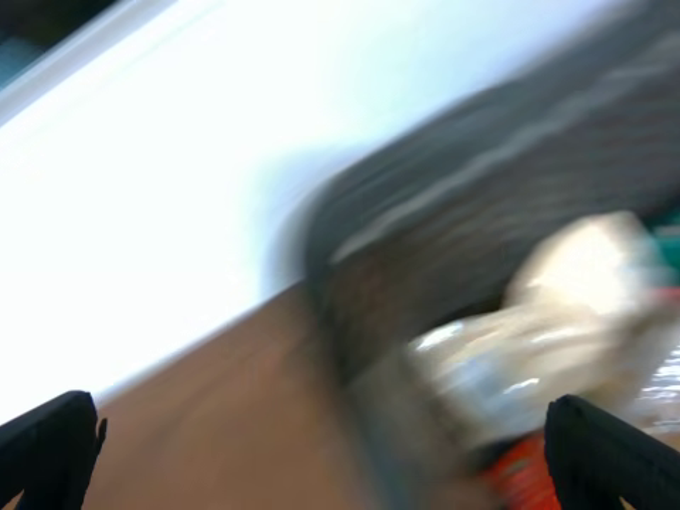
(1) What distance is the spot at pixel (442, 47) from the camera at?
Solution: Approx. 0.434 m
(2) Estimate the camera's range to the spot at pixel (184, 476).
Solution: Approx. 0.557 m
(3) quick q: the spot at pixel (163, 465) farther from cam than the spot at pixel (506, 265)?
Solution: Yes
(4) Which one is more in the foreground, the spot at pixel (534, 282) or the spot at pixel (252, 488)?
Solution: The spot at pixel (534, 282)
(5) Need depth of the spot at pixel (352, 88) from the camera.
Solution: Approx. 0.433 m
